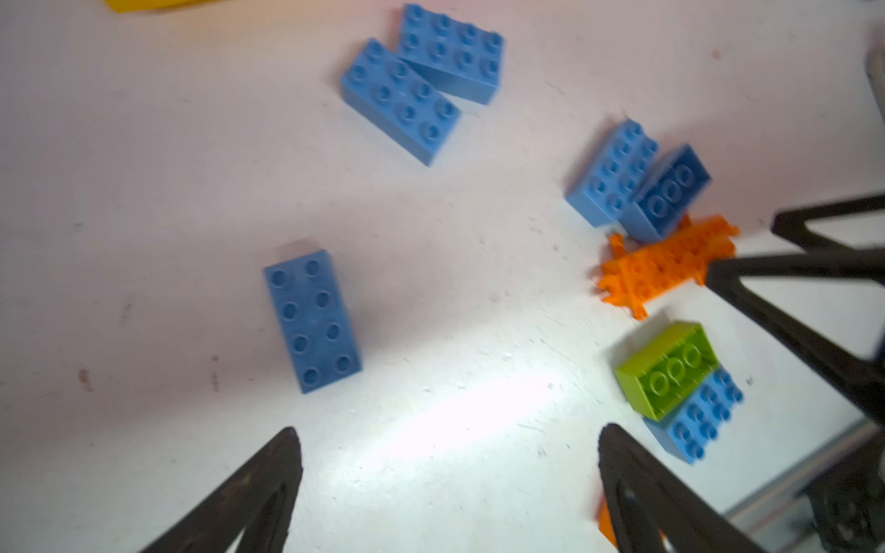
Operator: A graduated filter darkens the photo progressively toward its bottom edge. Which of the small lime green four-stud brick at (665, 371) or the blue brick at (385, 91) gets darkened more?
a: the blue brick b: the small lime green four-stud brick
Robot: b: the small lime green four-stud brick
Operator: If I want a cropped picture showing the blue brick at (385, 91) without the small lime green four-stud brick at (665, 371), should I cut from the left or right side?
a: right b: left
Robot: a: right
Operator: In this photo, which edge of the small lime green four-stud brick at (665, 371) faces toward the blue lego at (453, 52): right or left?
a: left b: right
Robot: a: left
Operator: Which way in the image would the pronged orange lego at (643, 273) need to slide to cover the blue lego at (453, 52), right or left?
a: right b: left
Robot: b: left
Operator: Taking x to grow rightward, would the offset dx = x_centre - x_object for the pronged orange lego at (643, 273) be negative or positive?
a: negative b: positive
Robot: a: negative
